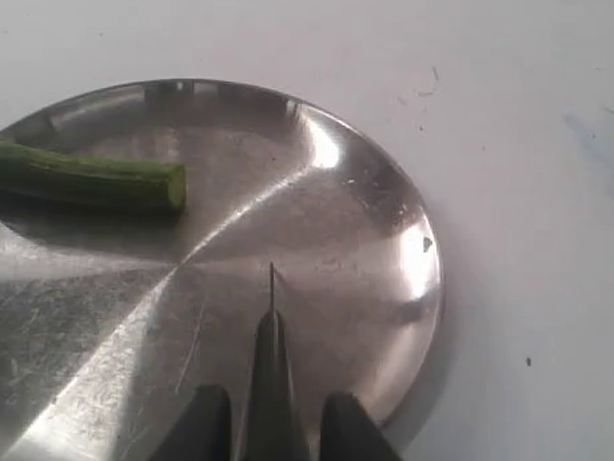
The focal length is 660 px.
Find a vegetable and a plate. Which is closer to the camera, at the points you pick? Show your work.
Vegetable: at (142, 186), depth ≈ 33.8 cm
Plate: at (54, 334), depth ≈ 30.2 cm
Comparison: 30.2 < 33.8
Closer to the camera: plate
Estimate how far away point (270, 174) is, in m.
0.375
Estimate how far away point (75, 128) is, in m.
0.388
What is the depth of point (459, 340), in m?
0.322
